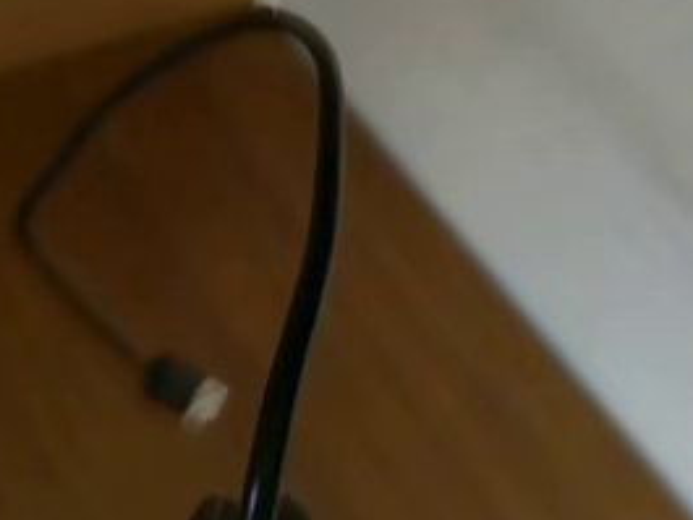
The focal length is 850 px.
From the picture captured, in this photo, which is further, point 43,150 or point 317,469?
point 43,150

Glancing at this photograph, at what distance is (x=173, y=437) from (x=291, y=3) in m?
0.311

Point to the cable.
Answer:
[322,165]

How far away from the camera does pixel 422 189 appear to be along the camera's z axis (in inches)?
20.98

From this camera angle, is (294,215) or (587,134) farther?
(294,215)

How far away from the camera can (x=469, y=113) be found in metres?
0.483

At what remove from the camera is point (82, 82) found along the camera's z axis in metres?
0.496

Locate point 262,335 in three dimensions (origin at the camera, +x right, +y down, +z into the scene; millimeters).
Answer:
(-45, 39, 441)

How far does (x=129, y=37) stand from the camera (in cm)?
53.2

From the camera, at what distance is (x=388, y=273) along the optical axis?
490 millimetres

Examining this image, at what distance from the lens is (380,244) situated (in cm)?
50.1

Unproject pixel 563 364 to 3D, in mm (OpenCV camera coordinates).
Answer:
(121, 59, 494)

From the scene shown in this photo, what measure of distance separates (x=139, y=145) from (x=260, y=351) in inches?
5.69

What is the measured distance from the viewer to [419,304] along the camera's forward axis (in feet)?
1.592

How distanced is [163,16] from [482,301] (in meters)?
0.273

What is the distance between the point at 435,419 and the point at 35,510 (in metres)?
0.202

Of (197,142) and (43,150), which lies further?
(197,142)

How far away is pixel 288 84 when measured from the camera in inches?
21.69
